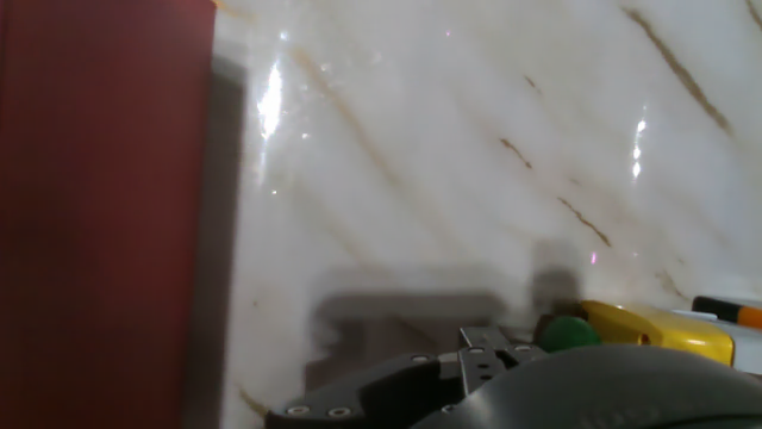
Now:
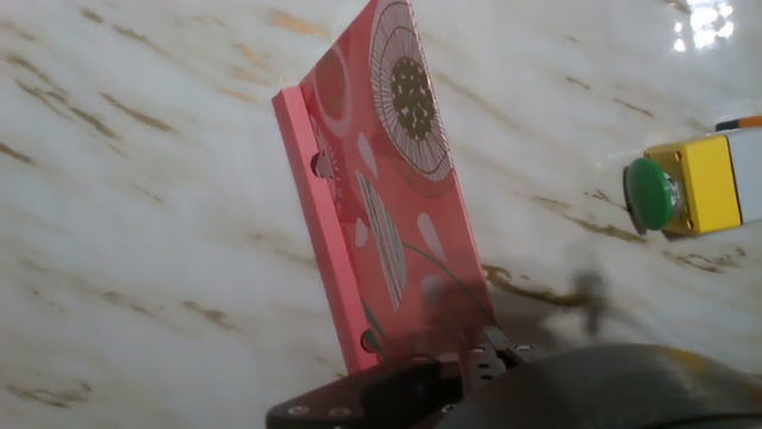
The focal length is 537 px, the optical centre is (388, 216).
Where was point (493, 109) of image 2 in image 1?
[370, 144]
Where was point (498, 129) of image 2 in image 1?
[366, 180]
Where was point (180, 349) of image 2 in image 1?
out of view
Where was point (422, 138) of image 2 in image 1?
out of view
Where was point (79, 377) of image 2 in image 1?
out of view
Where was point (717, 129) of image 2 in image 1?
[694, 300]
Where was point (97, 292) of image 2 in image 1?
out of view
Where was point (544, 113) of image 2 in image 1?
[449, 182]
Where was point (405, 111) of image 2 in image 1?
out of view
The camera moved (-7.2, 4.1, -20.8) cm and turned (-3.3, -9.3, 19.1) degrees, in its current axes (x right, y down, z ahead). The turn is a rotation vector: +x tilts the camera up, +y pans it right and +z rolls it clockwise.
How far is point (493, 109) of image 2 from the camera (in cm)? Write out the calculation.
Match in image 1: (370, 144)
Lens distortion: small
Corrected for the turn = (370, 144) rotated by (3.3, 9.3, -19.1) degrees = (428, 108)
Parallax in x = 428 - 493 = -65 px
Pixels from centre = 428 - 388 = 40 px
Depth = (focal length × move right - pixels from centre × move ahead) / parallax = (537 × (-7.2) - 40 × (-20.8)) / (-65) = (-3866.4 - (-832)) / (-65) = -3034.4 / (-65) = 46.7 cm
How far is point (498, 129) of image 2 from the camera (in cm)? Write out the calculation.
Match in image 1: (366, 180)
Lens distortion: small
Corrected for the turn = (366, 180) rotated by (3.3, 9.3, -19.1) degrees = (436, 144)
Parallax in x = 436 - 498 = -62 px
Pixels from centre = 436 - 388 = 48 px
Depth = (focal length × move right - pixels from centre × move ahead) / parallax = (537 × (-7.2) - 48 × (-20.8)) / (-62) = (-3866.4 - (-998.4)) / (-62) = -2868 / (-62) = 46.3 cm
